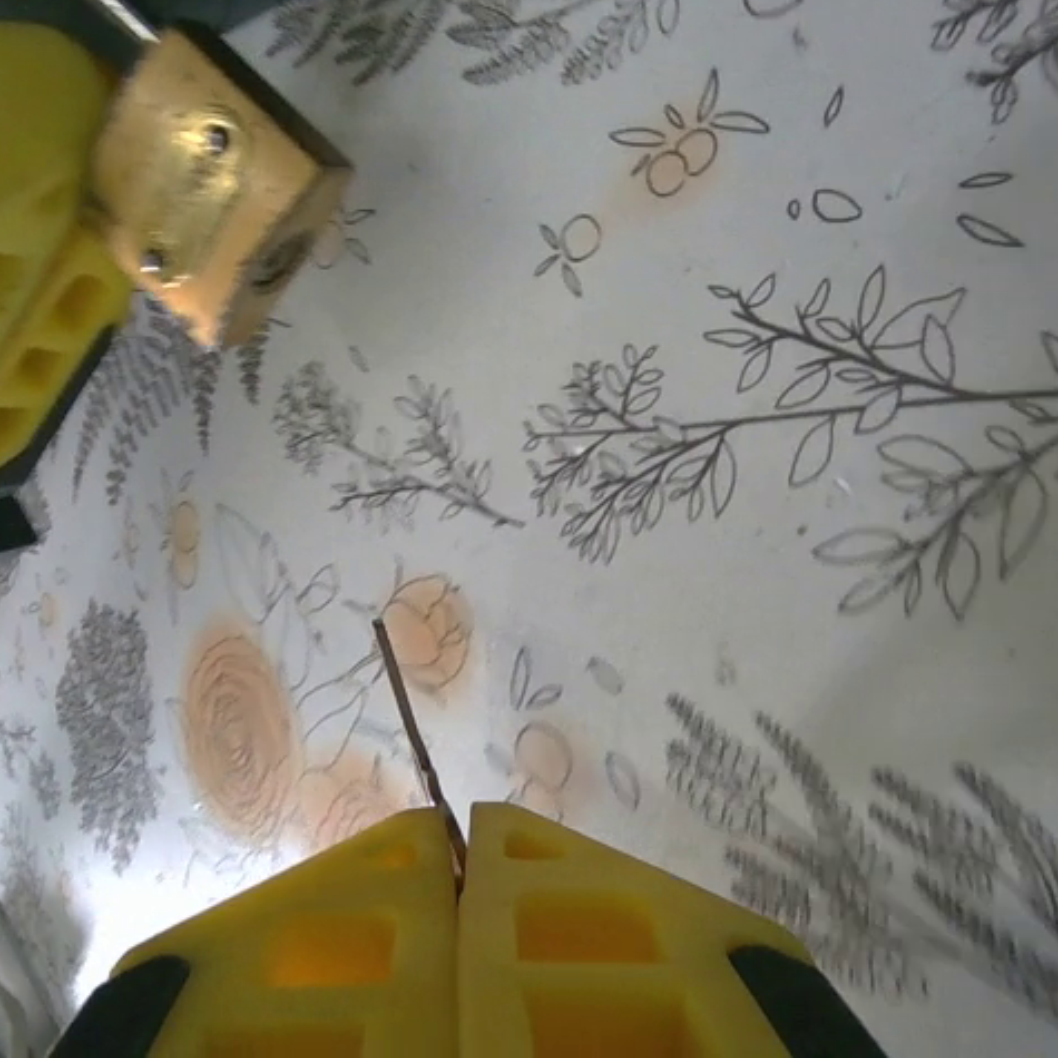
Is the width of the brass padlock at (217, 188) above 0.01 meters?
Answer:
yes
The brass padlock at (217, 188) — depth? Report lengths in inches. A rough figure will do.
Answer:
4 inches
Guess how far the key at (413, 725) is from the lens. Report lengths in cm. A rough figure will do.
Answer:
13 centimeters
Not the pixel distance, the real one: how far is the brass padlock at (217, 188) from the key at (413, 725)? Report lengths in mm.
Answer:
77 millimeters
